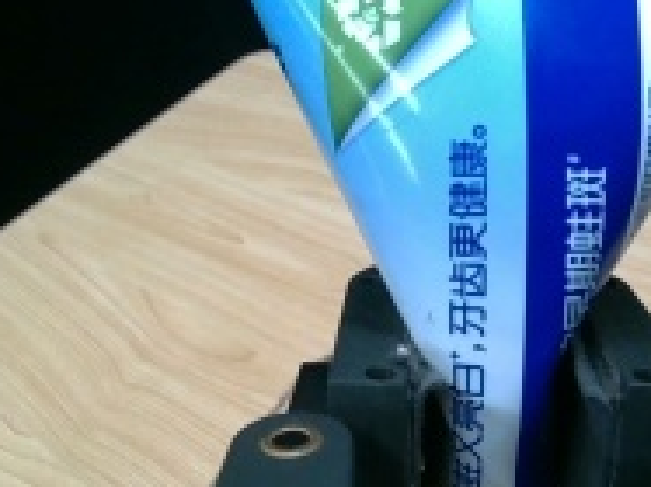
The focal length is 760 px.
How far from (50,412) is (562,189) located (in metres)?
0.36

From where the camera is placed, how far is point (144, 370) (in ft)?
1.29

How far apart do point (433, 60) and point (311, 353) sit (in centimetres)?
30.4

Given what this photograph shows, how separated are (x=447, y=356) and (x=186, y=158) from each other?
0.48 metres

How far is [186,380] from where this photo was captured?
37.8 cm

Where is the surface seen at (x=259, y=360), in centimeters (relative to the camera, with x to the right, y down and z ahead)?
(-3.1, 5.7, 37.4)

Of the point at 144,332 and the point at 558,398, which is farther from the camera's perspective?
the point at 144,332

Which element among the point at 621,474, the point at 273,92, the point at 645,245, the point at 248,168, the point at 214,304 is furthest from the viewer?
the point at 273,92

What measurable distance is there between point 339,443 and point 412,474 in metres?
0.01

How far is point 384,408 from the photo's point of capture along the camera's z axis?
7.5 centimetres

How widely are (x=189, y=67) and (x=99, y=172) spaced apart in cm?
34.2

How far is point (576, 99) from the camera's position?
0.229ft

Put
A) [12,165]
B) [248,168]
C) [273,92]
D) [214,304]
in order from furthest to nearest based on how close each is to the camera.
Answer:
[12,165] > [273,92] > [248,168] > [214,304]

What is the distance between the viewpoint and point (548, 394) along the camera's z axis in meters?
0.08

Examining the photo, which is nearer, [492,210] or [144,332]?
[492,210]

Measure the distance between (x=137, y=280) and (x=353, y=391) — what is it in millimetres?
393

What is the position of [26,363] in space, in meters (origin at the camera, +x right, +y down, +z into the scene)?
(-0.159, 0.065, 0.425)

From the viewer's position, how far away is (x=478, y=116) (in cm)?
7.2

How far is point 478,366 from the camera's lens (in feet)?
0.26

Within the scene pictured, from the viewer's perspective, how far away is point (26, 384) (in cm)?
41.2

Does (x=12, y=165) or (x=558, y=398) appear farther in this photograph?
(x=12, y=165)

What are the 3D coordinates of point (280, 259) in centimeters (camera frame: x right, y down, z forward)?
(-2.4, 0.9, 42.8)

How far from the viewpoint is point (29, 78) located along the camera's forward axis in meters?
0.76
